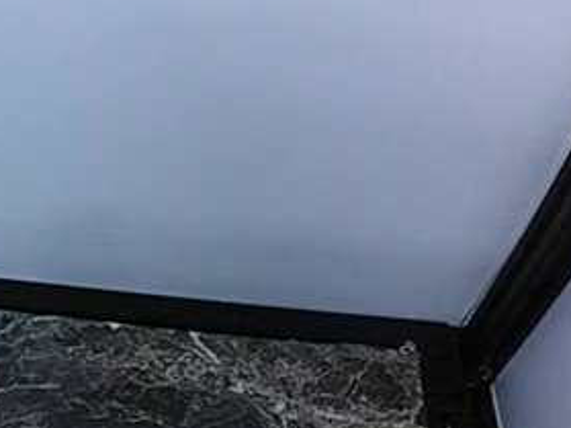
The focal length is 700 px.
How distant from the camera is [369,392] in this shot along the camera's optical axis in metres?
0.40

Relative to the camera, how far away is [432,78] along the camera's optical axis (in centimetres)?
33.8

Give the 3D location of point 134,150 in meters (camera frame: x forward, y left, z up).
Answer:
(0.357, 0.078, 0.033)

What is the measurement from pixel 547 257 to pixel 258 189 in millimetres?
178

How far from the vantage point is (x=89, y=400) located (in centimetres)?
35.9

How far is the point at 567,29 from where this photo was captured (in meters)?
0.32

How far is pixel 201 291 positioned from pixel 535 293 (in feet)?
0.69

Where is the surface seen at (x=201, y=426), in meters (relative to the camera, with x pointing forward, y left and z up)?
(0.364, 0.043, -0.114)

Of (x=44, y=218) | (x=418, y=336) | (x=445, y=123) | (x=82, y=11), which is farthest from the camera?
(x=418, y=336)

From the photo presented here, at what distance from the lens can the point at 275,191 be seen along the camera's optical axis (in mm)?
383

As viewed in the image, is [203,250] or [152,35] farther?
[203,250]

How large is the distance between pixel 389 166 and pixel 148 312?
0.17 m

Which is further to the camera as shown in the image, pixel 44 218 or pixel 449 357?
pixel 449 357

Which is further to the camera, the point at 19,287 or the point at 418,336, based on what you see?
the point at 418,336

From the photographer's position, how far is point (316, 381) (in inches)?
15.78

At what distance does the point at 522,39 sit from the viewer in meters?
0.32

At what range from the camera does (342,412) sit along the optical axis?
39.0cm

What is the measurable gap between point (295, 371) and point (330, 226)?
0.09 m

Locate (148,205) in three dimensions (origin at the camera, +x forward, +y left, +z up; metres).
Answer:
(0.385, 0.076, 0.005)

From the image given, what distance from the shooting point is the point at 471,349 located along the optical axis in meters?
0.47

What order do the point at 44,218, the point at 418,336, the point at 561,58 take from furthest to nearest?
the point at 418,336 > the point at 44,218 > the point at 561,58

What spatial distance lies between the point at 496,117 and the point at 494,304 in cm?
14.4

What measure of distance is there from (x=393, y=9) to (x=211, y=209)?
0.500 ft
